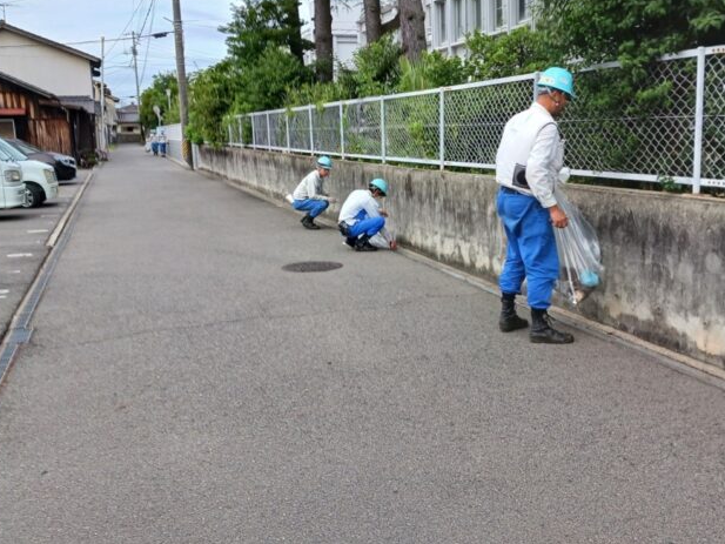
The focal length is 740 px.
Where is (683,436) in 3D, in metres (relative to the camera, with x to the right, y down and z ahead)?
(1.63, 0.83, 3.69)

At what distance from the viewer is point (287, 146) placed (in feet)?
55.9

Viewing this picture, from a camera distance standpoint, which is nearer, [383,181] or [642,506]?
[642,506]

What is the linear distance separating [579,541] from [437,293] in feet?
14.4

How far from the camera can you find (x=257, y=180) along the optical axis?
19.8 metres

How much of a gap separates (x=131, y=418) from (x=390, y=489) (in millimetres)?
1725

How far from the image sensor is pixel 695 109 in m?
4.81

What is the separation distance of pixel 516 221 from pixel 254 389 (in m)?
2.16

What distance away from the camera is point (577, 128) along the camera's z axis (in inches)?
239

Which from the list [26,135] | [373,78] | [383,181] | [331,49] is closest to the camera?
[383,181]

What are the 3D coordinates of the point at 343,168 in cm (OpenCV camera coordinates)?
(-31, -171, 1215)

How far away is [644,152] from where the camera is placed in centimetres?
537

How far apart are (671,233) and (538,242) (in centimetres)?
89

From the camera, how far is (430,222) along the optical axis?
8.89 metres

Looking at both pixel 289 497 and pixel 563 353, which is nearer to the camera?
pixel 289 497

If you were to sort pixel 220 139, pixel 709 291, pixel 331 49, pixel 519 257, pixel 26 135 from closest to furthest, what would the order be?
pixel 709 291, pixel 519 257, pixel 331 49, pixel 220 139, pixel 26 135

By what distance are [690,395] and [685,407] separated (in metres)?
0.19

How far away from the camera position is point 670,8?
4.88m

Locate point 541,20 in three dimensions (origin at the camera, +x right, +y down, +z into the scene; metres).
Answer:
(1.46, -2.06, 5.90)

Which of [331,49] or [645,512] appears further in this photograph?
[331,49]

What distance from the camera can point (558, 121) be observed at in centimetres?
632

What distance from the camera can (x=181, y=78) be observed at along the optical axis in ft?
106

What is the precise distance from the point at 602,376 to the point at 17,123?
32664 mm
